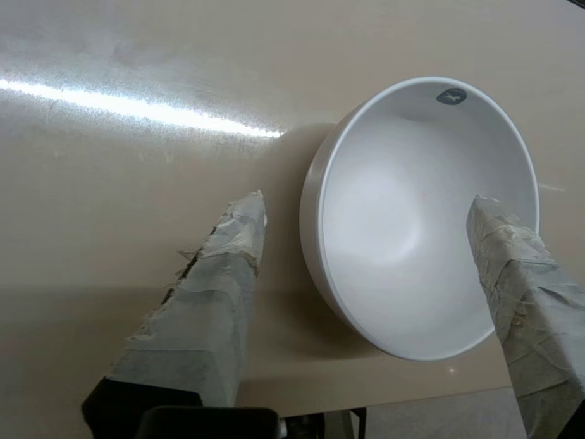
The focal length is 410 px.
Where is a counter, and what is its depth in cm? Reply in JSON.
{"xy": [86, 190], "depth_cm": 16.2}
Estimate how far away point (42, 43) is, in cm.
15.3
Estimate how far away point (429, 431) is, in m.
1.405
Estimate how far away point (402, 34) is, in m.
0.232
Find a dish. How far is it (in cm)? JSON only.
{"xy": [396, 221], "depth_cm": 21.8}
